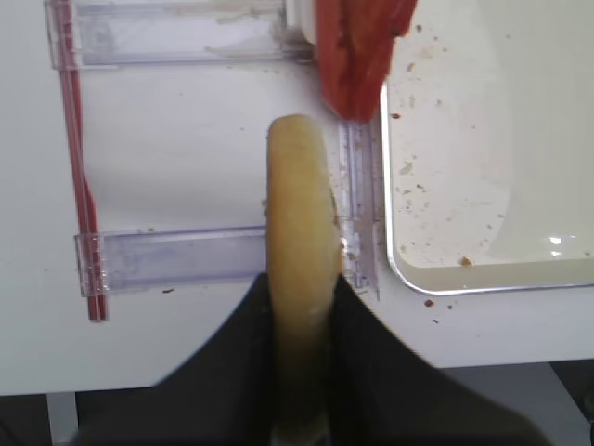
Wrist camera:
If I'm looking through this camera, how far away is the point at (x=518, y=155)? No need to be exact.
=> The point at (x=518, y=155) sits about 29 cm away.
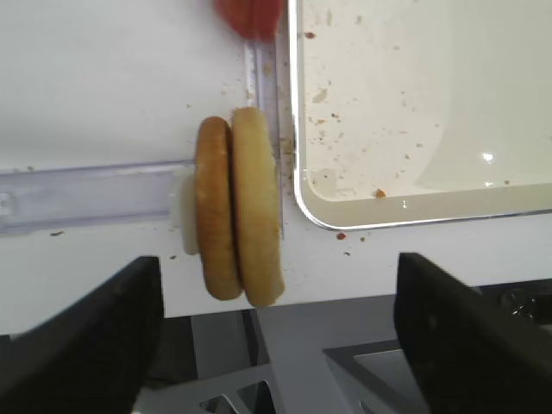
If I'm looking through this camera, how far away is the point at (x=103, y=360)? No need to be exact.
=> The point at (x=103, y=360) sits about 8 cm away.
